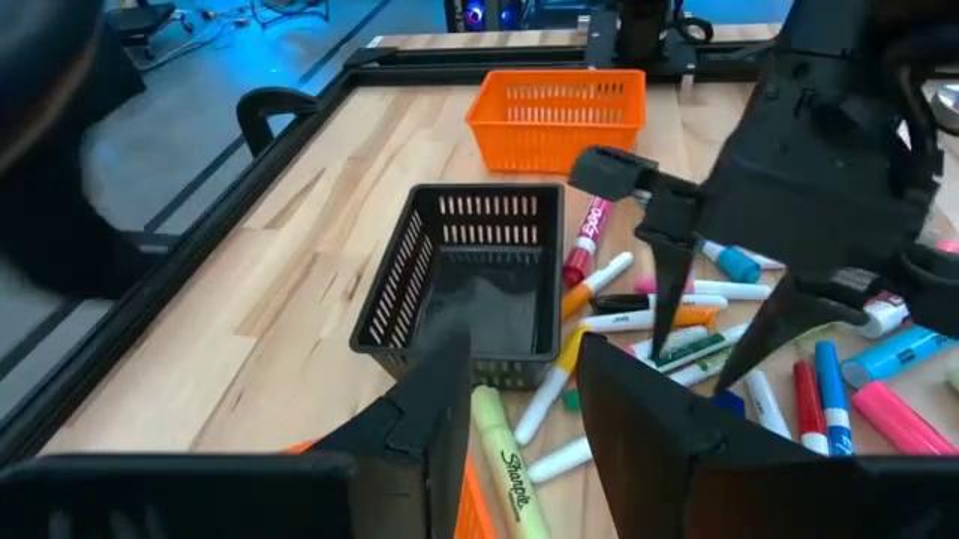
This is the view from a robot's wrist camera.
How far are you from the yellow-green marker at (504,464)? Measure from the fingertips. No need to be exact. About 0.16 meters.
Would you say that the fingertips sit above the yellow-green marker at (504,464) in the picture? Yes.
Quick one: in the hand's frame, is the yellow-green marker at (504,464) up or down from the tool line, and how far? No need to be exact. 0.12 meters down.
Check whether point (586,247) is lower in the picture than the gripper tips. No.
